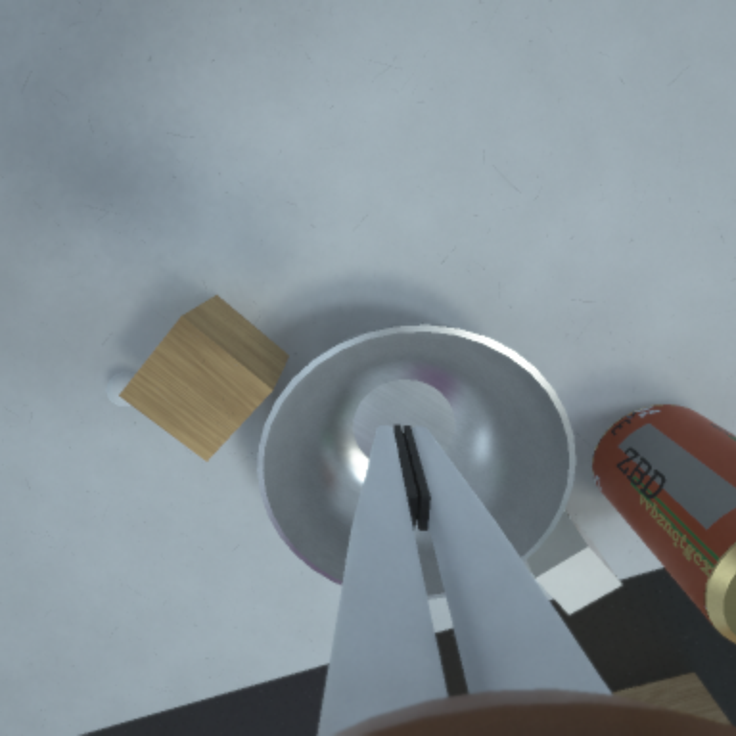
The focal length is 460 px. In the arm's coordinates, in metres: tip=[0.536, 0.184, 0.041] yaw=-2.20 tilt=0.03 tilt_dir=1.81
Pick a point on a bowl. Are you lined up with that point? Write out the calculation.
Bowl: pixel (414, 388)
Going straight down, the gripper lands at: (384, 339)
Gap right in the picture ~ 0.021 m
Gap up in the picture ~ -0.037 m
Picture right, in the arm's axes = (cos(yaw), sin(yaw)) = (cos(-2.20), sin(-2.20)) = (-0.589, -0.808)
Picture up, in the arm's axes = (-sin(yaw), cos(yaw)) = (0.808, -0.589)
Move = gap right * picture right + gap up * picture up = 0.021 * (-0.589, -0.808) + (-0.037) * (0.808, -0.589) = (-0.042, 0.005) m
Target = tip + move = (0.536, 0.184) + (-0.042, 0.005) = (0.494, 0.189) m
Distance to move = sqrt((-0.042)**2 + 0.005**2) = 0.042 m
Lined up (within 0.02 m)? 0.042 >= 0.02, so no
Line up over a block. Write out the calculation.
Block: pixel (206, 376)
Going straight down, the gripper lands at: (384, 339)
Gap right in the picture ~ -0.088 m
Gap up in the picture ~ -0.015 m
Picture right, in the arm's axes = (cos(yaw), sin(yaw)) = (cos(-2.20), sin(-2.20)) = (-0.589, -0.808)
Picture up, in the arm's axes = (-sin(yaw), cos(yaw)) = (0.808, -0.589)
Move = gap right * picture right + gap up * picture up = -0.088 * (-0.589, -0.808) + (-0.015) * (0.808, -0.589) = (0.040, 0.080) m
Target = tip + move = (0.536, 0.184) + (0.040, 0.080) = (0.576, 0.264) m
Distance to move = sqrt(0.040**2 + 0.080**2) = 0.089 m
Lined up already (within 0.02 m)? 0.089 >= 0.02, so no
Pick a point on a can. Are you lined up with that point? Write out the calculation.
Can: pixel (725, 526)
Going straight down, the gripper lands at: (384, 339)
Gap right in the picture ~ 0.142 m
Gap up in the picture ~ -0.056 m
Picture right, in the arm's axes = (cos(yaw), sin(yaw)) = (cos(-2.20), sin(-2.20)) = (-0.589, -0.808)
Picture up, in the arm's axes = (-sin(yaw), cos(yaw)) = (0.808, -0.589)
Move = gap right * picture right + gap up * picture up = 0.142 * (-0.589, -0.808) + (-0.056) * (0.808, -0.589) = (-0.129, -0.082) m
Target = tip + move = (0.536, 0.184) + (-0.129, -0.082) = (0.407, 0.102) m
Distance to move = sqrt((-0.129)**2 + (-0.082)**2) = 0.153 m
Lined up (within 0.02 m)? 0.153 >= 0.02, so no
